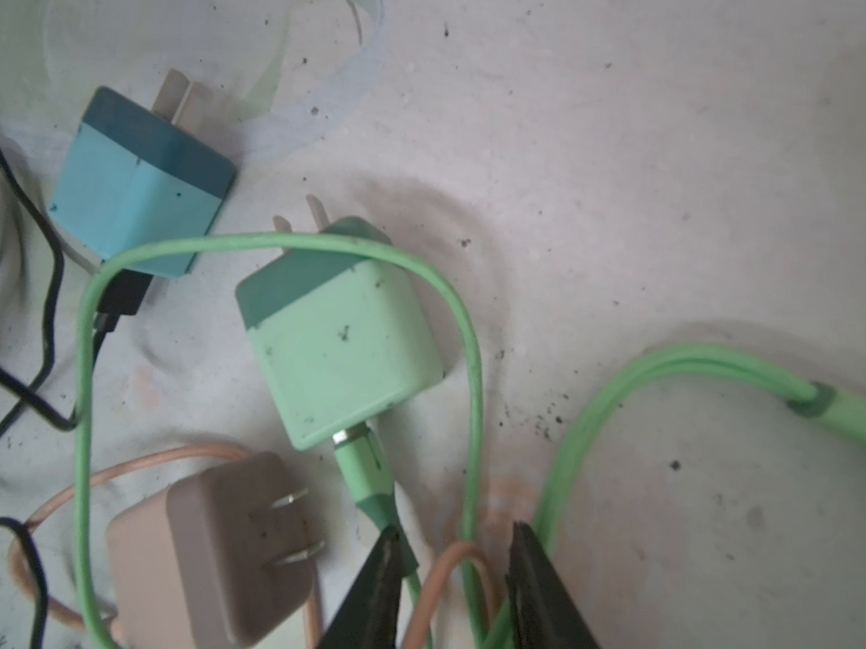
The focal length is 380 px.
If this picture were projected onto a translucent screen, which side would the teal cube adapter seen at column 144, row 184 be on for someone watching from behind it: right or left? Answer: right
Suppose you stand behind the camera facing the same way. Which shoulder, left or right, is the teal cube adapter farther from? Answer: right
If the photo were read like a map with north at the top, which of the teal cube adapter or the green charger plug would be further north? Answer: the teal cube adapter
